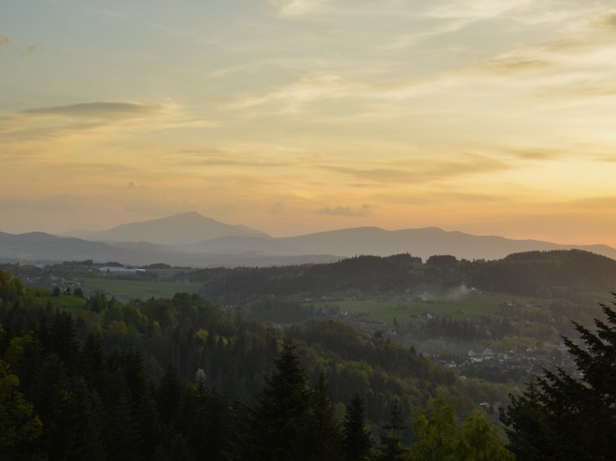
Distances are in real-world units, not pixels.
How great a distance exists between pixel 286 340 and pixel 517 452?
49.0 ft

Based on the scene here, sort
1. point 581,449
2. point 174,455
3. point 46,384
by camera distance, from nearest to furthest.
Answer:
1. point 581,449
2. point 46,384
3. point 174,455

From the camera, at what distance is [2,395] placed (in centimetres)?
4214

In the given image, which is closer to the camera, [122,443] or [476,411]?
[476,411]

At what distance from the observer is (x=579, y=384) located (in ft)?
90.2

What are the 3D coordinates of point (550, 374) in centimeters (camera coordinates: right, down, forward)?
(1036, 618, 2927)

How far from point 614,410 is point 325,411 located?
19.9m

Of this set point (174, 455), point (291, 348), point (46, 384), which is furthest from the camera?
point (174, 455)

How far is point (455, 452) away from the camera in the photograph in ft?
143

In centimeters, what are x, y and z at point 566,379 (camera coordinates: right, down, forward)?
(1040, 600, 2757)

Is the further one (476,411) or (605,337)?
(476,411)

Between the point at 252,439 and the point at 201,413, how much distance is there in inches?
1465

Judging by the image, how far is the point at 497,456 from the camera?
43.1 metres

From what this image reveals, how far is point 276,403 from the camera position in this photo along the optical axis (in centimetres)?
3775

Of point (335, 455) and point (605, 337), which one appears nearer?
point (605, 337)

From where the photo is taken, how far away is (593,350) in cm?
2750

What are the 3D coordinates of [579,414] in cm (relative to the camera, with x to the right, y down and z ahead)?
(1053, 713, 2657)

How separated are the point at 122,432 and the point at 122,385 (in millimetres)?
12750

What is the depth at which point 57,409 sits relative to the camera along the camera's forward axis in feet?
156

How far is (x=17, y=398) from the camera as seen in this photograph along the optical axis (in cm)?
4257

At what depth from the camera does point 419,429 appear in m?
45.0

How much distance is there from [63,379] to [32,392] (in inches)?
292

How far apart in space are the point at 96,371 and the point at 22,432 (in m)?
34.2
